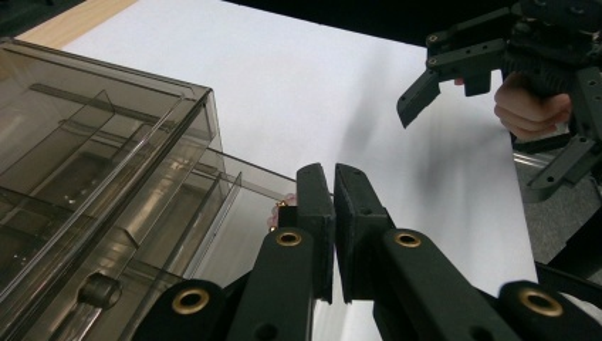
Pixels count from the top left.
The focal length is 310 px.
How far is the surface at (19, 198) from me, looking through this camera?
13.4 centimeters
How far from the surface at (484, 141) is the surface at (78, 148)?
34.7 centimeters
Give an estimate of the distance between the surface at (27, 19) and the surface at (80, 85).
208.2 centimeters
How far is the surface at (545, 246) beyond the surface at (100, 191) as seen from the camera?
92.0 centimeters
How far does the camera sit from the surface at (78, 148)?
16.6 centimeters
